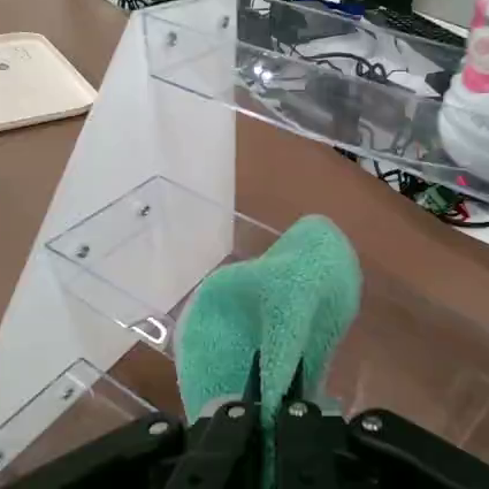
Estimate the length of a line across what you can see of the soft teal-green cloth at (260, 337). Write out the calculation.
True size ≈ 7.3 cm
Opposite edges: (181, 385), (360, 277)
Size in pixels = √((360 − 181)² + (385 − 277)²) = 209 px
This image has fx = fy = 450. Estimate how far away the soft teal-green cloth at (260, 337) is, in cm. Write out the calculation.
Depth = focal length × true size ÷ size in pixels = 450 × 7.3 ÷ 209 = 15.7 cm
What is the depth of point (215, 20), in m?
0.255
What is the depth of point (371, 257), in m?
0.407
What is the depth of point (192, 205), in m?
0.309
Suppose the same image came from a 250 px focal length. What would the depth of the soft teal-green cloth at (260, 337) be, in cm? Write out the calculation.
Depth = focal length × true size ÷ size in pixels = 250 × 7.3 ÷ 209 = 8.7 cm
